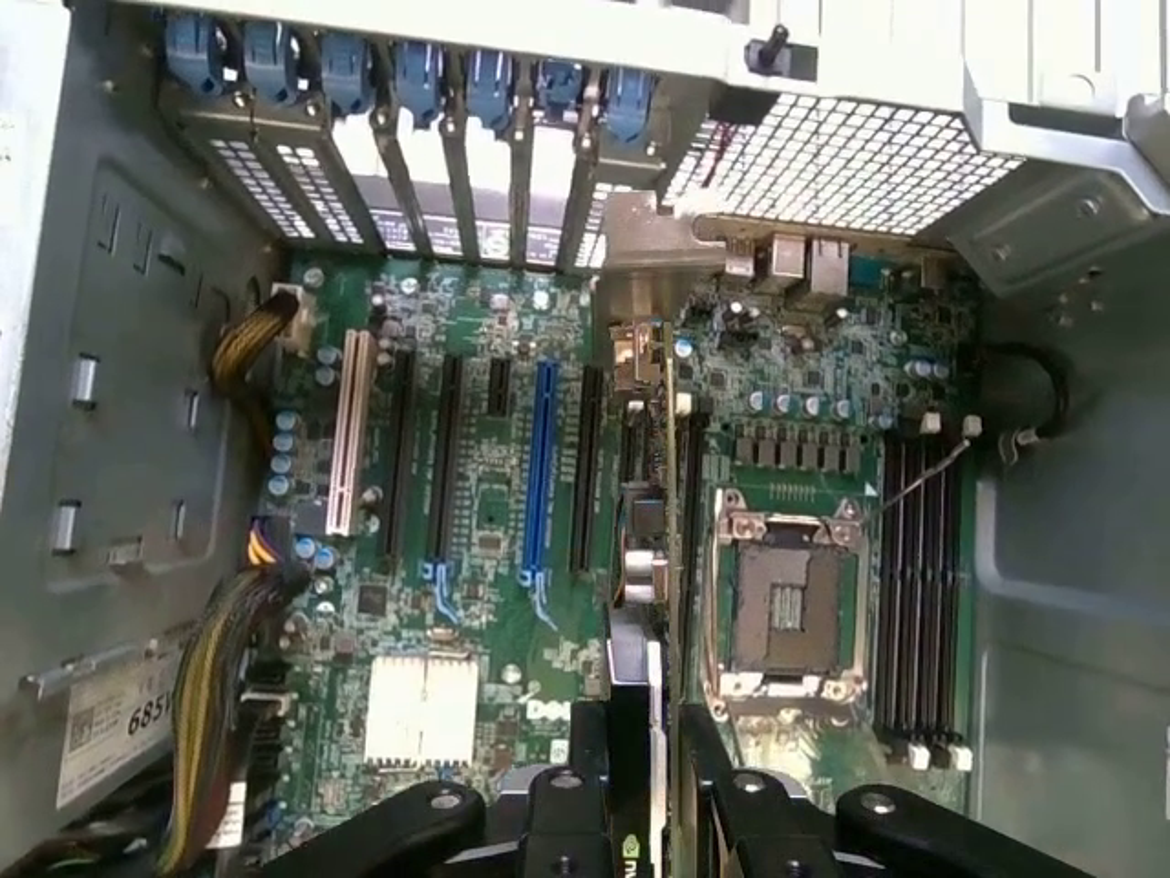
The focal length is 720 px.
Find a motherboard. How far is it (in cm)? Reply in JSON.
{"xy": [452, 476], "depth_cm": 31.1}
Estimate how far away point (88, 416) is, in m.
0.190
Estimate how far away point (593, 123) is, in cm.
21.7
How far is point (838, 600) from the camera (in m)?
0.326
